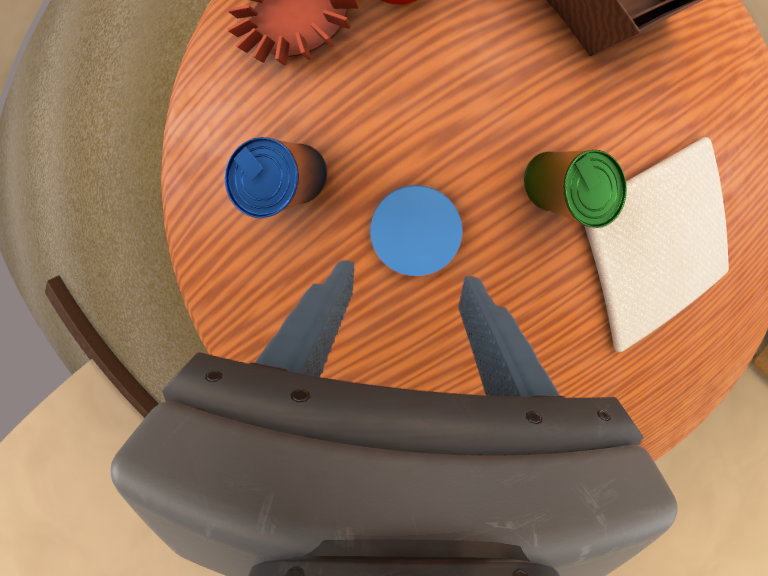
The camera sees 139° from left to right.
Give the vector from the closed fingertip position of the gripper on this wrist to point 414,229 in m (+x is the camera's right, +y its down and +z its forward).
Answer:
(0.013, -0.054, 0.089)

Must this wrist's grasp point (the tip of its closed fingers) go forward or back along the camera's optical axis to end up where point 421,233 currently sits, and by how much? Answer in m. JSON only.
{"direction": "forward", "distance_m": 0.090}

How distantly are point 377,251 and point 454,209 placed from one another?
8.5 cm

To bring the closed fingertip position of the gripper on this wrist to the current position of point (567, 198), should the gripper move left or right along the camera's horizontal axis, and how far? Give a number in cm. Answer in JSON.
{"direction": "right", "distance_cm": 12.0}

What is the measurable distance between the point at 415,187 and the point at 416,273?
0.085m

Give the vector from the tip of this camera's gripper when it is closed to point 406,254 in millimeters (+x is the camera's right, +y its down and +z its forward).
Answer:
(6, -31, 99)

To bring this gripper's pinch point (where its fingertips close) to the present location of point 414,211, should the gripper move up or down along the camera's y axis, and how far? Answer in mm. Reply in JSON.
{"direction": "up", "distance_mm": 70}

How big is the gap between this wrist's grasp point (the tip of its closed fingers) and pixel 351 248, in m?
0.128

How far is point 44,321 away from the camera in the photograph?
1.479 metres

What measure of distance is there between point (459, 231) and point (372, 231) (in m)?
0.084

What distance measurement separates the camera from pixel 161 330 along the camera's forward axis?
4.403 ft

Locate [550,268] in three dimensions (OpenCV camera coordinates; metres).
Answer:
(0.182, -0.021, 0.312)

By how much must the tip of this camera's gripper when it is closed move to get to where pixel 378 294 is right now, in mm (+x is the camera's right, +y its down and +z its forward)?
(-22, 9, 129)

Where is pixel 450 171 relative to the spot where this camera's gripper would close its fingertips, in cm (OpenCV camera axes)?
(4.8, -11.0, 7.6)

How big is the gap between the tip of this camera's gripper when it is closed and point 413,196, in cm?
11.5

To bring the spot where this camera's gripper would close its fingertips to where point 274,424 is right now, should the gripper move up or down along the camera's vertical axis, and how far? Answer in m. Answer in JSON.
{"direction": "down", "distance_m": 0.031}

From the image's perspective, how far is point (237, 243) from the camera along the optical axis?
1.067ft

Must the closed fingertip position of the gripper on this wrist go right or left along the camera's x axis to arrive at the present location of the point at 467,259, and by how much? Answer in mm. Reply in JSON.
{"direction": "right", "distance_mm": 70}

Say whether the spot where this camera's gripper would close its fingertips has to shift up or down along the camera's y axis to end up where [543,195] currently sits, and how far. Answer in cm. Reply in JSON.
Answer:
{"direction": "up", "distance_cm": 7.9}

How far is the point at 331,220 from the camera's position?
0.310 meters
